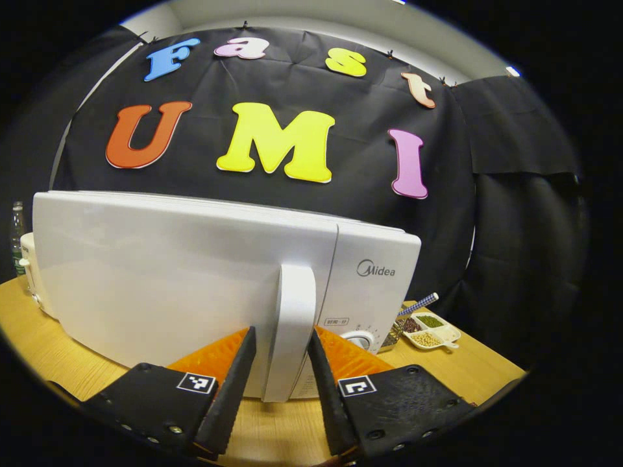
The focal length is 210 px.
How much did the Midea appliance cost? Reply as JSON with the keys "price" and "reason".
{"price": null, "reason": "The photo does not show what the appliance cost."}
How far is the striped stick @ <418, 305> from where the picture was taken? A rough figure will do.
~27cm
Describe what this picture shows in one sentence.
A two-fingered gripper is at the handle of a white Midea appliance on a wooden table, with colourful letters on a black curtain behind it.
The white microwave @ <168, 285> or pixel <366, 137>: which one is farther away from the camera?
Pixel <366, 137>
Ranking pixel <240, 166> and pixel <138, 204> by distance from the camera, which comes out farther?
Pixel <240, 166>
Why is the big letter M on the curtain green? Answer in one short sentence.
The big letter M is yellow, not green.
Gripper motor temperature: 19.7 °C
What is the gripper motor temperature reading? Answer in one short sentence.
The gripper motor temperature reads 19.7 °C.
